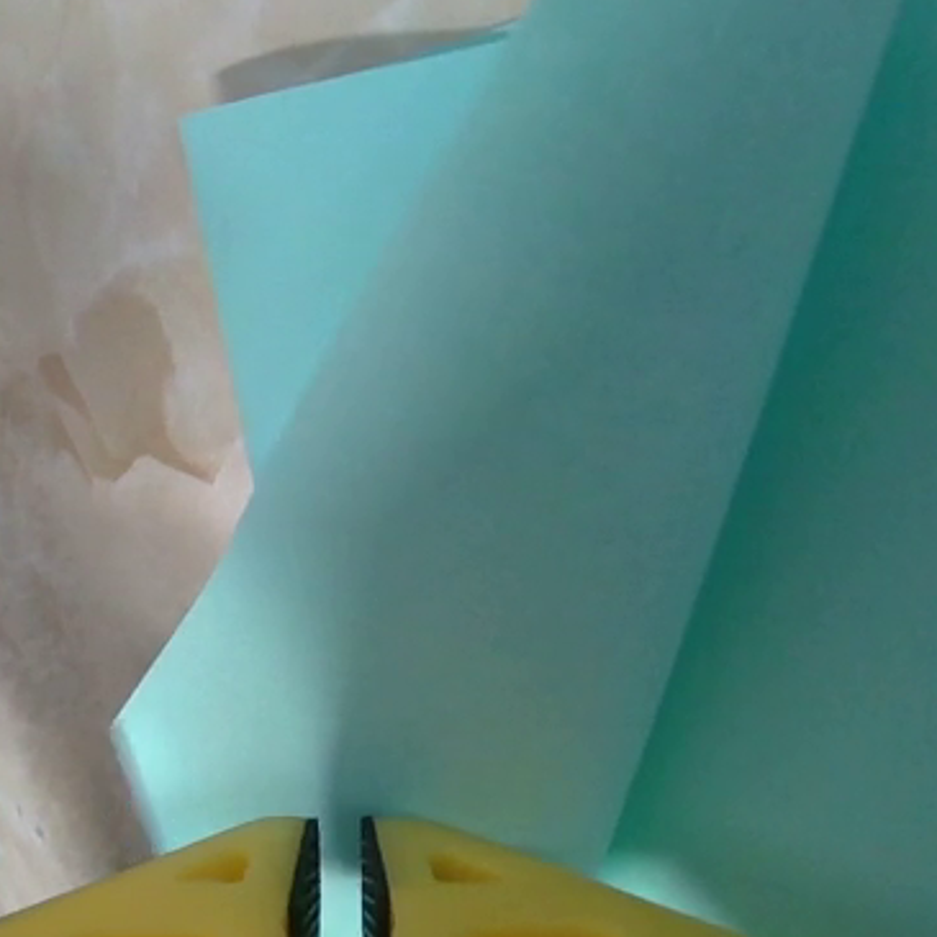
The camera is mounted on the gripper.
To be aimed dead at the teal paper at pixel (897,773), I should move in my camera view up.
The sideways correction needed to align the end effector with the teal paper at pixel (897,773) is 1.6 in to the right.
